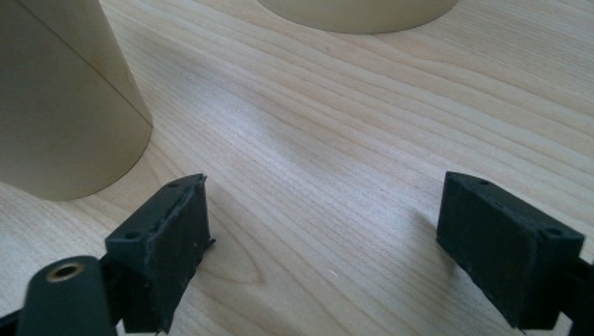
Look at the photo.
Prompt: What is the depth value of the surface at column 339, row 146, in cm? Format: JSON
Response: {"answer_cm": 12}

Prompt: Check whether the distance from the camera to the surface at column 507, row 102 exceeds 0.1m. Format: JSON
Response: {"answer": true}

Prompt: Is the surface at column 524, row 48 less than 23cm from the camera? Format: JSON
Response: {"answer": true}

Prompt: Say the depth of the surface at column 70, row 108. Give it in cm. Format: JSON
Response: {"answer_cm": 8}

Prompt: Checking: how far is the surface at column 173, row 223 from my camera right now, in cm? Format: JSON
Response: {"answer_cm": 7}

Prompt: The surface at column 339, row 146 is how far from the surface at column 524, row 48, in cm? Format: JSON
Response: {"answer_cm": 11}

